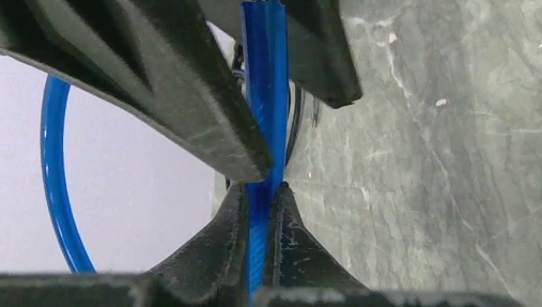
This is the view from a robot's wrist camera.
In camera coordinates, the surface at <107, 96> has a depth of 13cm.
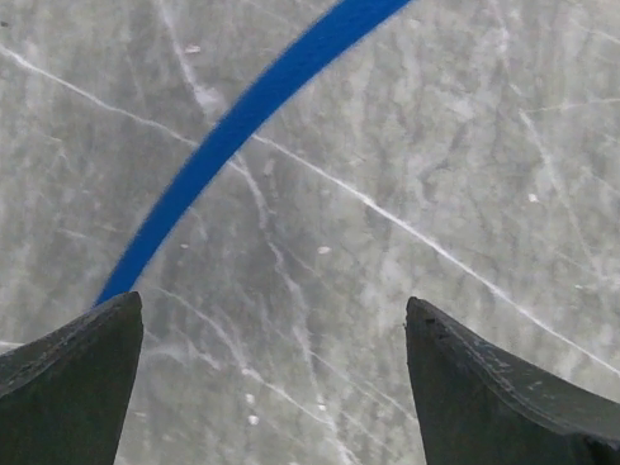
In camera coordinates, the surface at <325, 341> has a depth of 28cm.
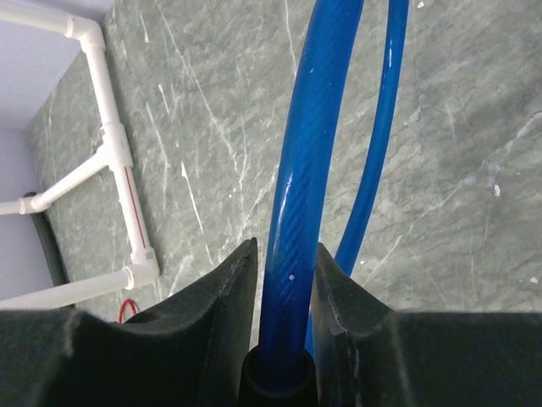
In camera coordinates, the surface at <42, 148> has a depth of 80cm.
